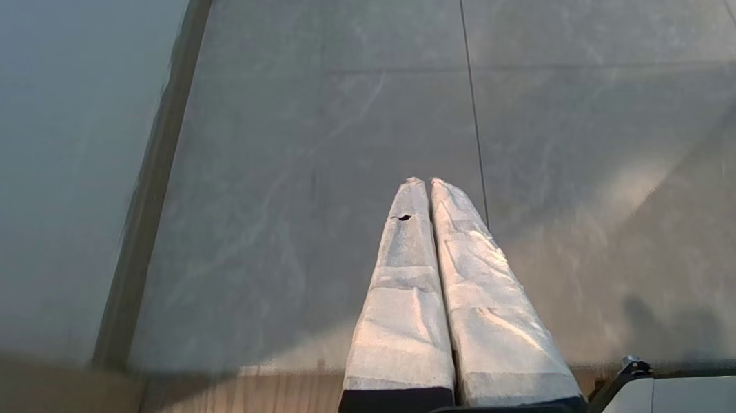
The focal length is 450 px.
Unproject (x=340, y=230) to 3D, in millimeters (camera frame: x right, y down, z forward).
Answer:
(-48, 44, 810)

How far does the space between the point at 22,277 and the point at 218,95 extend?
54.4 cm

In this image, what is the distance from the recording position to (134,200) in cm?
78.7

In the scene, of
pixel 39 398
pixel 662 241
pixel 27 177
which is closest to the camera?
pixel 39 398

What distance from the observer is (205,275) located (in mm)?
787

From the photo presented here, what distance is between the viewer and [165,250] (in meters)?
0.815

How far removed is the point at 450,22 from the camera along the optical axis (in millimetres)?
1043

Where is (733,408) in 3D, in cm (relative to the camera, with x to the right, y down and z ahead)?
(32.3, 17.8, 37.4)

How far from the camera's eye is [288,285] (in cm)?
76.9

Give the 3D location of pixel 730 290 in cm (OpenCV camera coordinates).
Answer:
(60.4, 14.0, 71.0)

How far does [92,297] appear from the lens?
2.219 ft

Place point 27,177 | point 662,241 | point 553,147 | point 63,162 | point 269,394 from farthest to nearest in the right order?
point 553,147 > point 662,241 > point 269,394 > point 63,162 > point 27,177

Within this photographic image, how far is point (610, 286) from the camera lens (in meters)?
0.730

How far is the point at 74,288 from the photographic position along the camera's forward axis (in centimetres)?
63.9

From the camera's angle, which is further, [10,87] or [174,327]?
[174,327]

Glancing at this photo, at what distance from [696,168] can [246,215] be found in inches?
33.55

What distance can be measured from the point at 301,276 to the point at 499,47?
665 mm

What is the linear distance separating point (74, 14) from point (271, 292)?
0.501 meters

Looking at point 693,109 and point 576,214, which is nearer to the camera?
point 576,214

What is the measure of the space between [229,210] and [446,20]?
653 millimetres

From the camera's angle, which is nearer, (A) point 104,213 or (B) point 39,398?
(B) point 39,398

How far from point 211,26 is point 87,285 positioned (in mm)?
681

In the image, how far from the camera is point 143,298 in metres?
0.775
